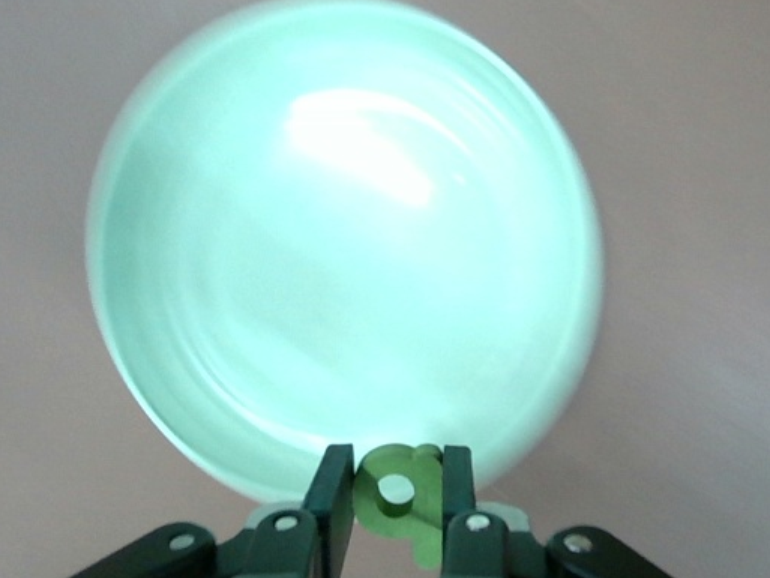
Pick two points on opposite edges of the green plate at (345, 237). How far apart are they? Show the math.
Actual size ~ 20.1 cm
Opposite edges: (87, 263), (596, 224)
Apparent size = sqrt((596 - 87)**2 + (263 - 224)**2) = 510 px
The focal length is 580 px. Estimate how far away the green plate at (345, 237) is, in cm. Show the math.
Depth = focal length * actual size / apparent size = 580 * 20.1 / 510 = 22.9 cm
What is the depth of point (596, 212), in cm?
23.8
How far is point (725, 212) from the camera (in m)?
0.233
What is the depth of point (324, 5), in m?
0.220
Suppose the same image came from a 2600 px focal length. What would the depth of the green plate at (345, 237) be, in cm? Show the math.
Depth = focal length * actual size / apparent size = 2600 * 20.1 / 510 = 102.5 cm
